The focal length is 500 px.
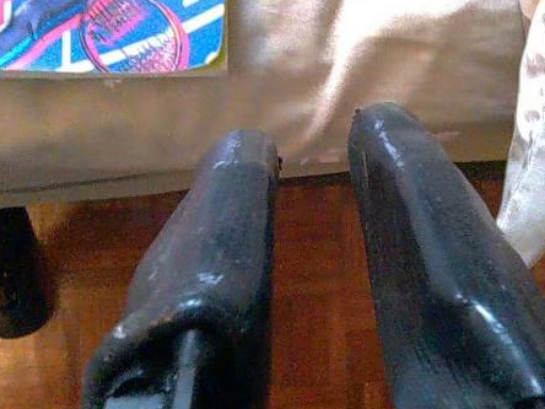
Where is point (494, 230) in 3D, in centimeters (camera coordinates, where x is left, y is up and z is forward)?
(-2.9, -0.3, 6.4)

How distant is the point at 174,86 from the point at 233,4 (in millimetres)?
50

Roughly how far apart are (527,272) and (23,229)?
2.301ft

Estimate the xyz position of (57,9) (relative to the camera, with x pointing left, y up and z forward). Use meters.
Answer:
(0.101, 0.092, 0.231)

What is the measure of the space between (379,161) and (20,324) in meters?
0.716

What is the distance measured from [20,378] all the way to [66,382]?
0.063 metres

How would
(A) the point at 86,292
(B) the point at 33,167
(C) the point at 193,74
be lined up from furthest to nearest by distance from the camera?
(A) the point at 86,292, (B) the point at 33,167, (C) the point at 193,74

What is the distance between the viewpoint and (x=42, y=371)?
2.343 feet

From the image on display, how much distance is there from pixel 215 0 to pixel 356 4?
7.0 cm

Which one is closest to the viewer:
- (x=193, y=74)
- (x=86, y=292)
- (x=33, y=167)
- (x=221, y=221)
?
(x=221, y=221)

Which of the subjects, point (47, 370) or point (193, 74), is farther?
point (47, 370)

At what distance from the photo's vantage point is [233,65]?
0.245 m

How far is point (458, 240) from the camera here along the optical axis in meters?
0.061

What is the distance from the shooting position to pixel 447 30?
0.239 metres

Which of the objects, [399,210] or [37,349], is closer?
[399,210]

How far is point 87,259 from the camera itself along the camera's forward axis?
0.703 m

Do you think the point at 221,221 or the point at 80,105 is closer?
the point at 221,221

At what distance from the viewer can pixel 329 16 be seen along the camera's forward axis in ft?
0.788

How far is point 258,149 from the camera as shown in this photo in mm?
83

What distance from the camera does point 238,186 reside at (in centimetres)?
7.1

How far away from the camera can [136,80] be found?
0.244m

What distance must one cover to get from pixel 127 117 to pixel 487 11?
0.630ft

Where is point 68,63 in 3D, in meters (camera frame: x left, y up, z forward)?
(0.096, 0.067, 0.233)
